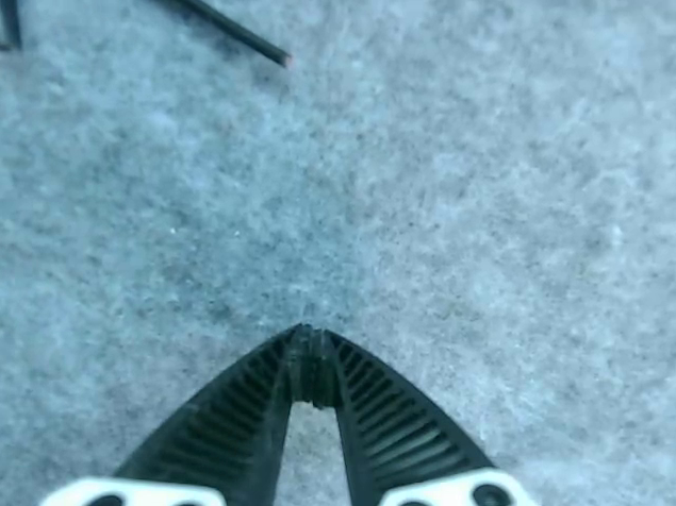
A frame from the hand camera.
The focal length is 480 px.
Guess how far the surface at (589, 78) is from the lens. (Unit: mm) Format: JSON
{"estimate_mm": 121}
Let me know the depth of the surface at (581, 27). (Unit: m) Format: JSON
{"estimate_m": 0.120}
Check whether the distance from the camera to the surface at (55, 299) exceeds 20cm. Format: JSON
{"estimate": false}
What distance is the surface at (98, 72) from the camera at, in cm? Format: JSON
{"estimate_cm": 11.8}
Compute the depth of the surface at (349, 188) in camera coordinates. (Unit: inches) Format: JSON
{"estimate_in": 4.8}
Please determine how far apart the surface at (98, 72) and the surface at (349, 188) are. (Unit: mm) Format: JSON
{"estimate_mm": 67}
